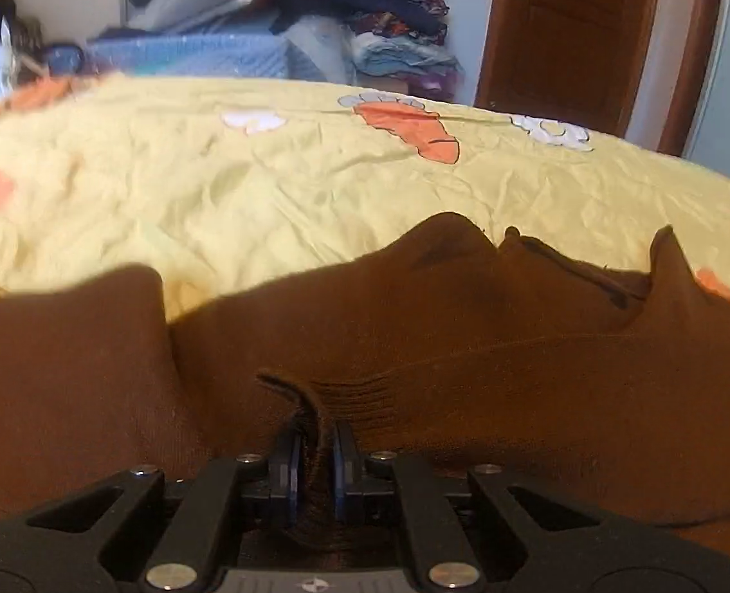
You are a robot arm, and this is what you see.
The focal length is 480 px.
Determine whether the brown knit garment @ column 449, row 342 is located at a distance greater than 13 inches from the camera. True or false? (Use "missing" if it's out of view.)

False.

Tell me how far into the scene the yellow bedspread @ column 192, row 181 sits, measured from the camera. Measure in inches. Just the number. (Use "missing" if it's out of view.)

10.9

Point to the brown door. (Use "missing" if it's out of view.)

column 578, row 1

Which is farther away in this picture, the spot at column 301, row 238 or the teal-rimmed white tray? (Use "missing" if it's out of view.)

missing

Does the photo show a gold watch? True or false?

False.

